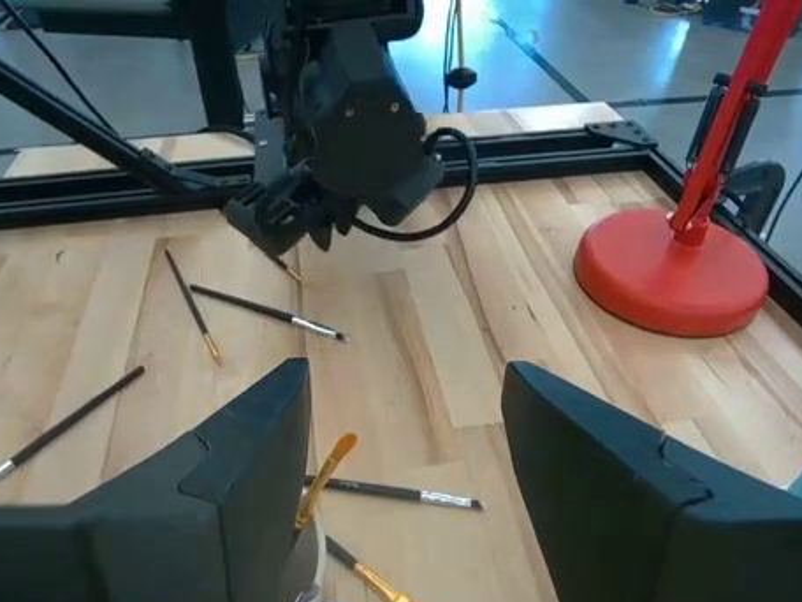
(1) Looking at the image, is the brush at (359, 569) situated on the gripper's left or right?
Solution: left
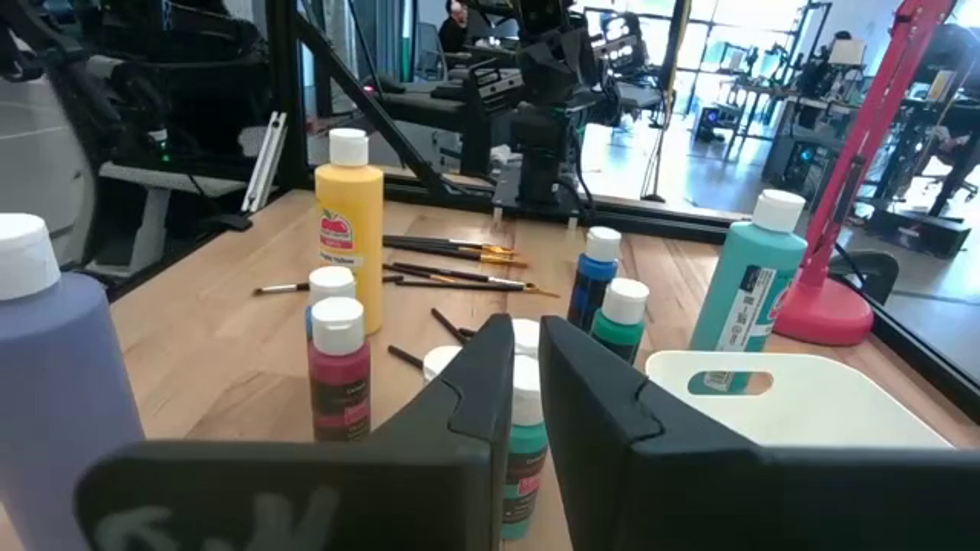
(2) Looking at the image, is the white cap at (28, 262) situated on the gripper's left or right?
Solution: left
